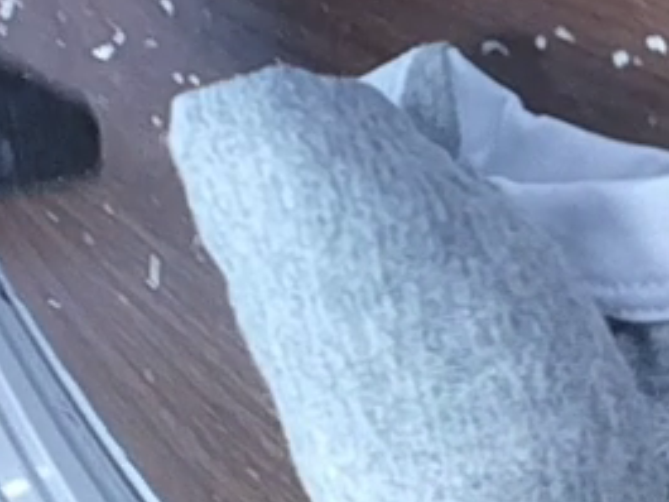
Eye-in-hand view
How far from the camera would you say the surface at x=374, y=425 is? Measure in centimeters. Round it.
I'd say 9 cm.
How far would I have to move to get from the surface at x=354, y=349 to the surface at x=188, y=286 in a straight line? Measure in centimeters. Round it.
About 12 cm apart.
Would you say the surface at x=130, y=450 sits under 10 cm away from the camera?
No.
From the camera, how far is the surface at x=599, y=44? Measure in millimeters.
Around 123 mm.
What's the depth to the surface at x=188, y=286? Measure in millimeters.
Depth: 205 mm.
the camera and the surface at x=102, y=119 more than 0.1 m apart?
Yes.
